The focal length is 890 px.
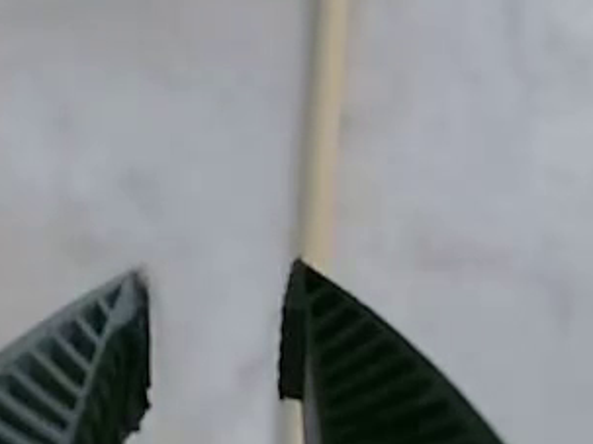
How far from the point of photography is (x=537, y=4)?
165 mm

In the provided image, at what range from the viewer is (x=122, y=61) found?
0.554 feet

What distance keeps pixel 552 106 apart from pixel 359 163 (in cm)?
3.6

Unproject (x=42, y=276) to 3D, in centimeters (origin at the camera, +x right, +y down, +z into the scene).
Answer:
(-5.0, 1.1, 17.2)

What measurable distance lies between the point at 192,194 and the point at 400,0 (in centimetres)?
5.3

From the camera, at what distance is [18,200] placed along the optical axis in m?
0.171

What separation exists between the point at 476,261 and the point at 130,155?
0.067 meters

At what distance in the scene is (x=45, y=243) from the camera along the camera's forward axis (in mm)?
172

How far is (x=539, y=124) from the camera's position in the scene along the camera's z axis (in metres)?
0.166

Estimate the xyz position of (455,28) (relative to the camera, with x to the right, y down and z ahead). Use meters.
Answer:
(0.029, -0.036, 0.166)

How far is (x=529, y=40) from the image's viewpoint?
0.542 feet

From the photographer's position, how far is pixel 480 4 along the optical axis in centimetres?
16.5

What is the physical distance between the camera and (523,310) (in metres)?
0.168

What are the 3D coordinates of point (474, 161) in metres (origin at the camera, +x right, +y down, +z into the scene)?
(0.032, -0.011, 0.167)

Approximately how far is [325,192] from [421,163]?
0.060 feet

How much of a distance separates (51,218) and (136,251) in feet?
0.060

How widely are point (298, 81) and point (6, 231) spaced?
2.54 inches

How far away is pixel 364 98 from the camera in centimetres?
16.7
